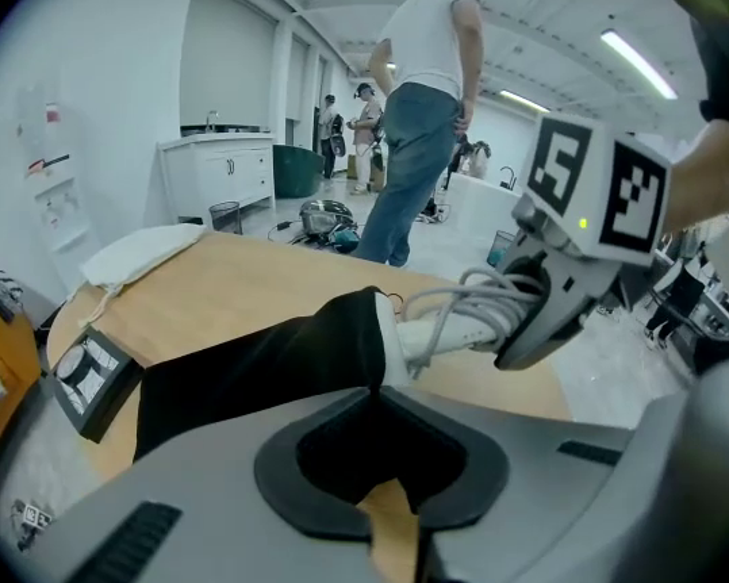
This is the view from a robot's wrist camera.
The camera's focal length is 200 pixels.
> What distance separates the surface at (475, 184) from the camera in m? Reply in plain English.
It's 1.77 m away.
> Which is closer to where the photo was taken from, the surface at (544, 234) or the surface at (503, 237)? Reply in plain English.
It's the surface at (544, 234).
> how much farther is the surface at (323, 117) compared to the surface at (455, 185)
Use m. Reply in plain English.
Around 1.19 m, I think.
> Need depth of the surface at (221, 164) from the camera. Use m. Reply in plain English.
1.21 m, roughly.
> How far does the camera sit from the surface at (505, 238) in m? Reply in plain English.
Depth: 1.37 m.
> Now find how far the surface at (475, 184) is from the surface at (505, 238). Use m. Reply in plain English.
roughly 0.78 m
